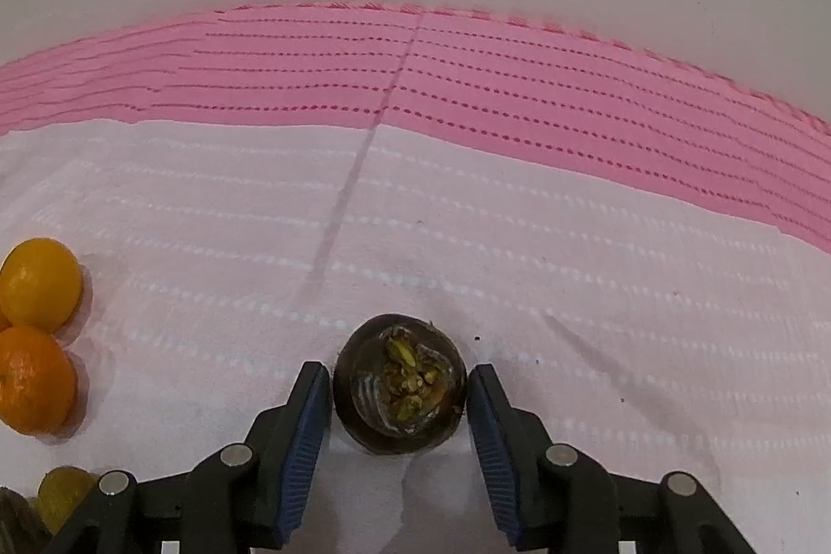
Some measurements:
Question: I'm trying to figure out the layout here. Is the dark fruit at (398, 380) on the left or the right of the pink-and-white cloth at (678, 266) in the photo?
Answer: left

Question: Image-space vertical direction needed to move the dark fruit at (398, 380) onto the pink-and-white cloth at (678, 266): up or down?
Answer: up

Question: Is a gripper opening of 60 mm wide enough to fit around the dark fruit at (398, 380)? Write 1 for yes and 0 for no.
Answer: 1

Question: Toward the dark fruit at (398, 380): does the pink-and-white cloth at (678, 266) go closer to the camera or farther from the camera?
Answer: closer

